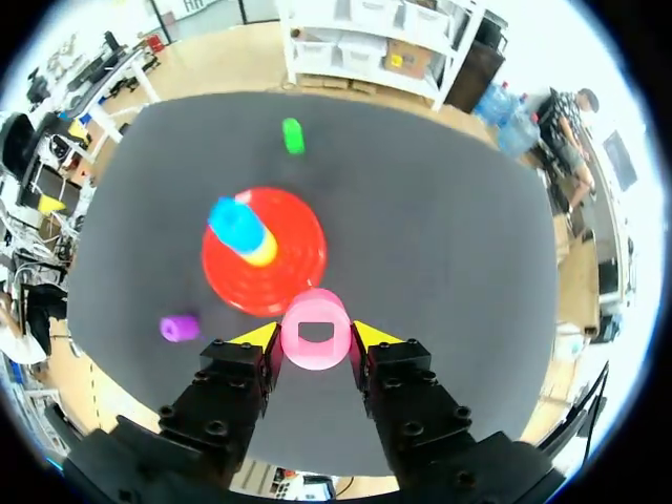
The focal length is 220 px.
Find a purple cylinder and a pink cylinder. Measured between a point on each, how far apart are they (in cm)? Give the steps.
Purple cylinder: pixel (179, 328), depth ≈ 22.7 cm
Pink cylinder: pixel (316, 305), depth ≈ 12.0 cm
Difference in the image plane ≈ 19.6 cm
Depth difference = 22.7 - 12.0 = 10.7 cm
Straight-line distance = sqrt(difference in the image plane^2 + depth difference^2) = sqrt(19.6^2 + 10.7^2) = 22.3 cm
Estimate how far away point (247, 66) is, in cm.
143.3
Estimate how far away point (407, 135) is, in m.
0.355
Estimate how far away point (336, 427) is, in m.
0.239
